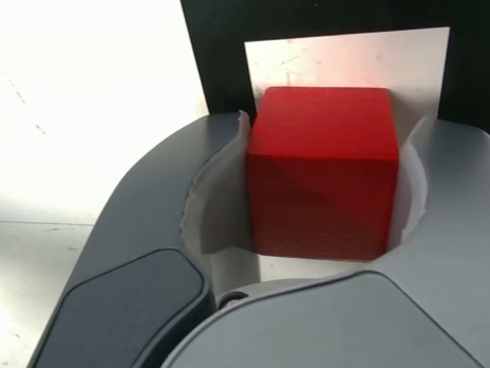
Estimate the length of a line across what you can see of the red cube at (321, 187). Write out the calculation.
True span ≈ 5.3 cm
Edges: (320, 258), (323, 87)
Apparent span = √((323 - 320)² + (258 - 87)²) = 171 px
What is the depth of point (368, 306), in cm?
5.8
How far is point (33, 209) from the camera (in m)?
0.212
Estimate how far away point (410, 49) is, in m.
0.123
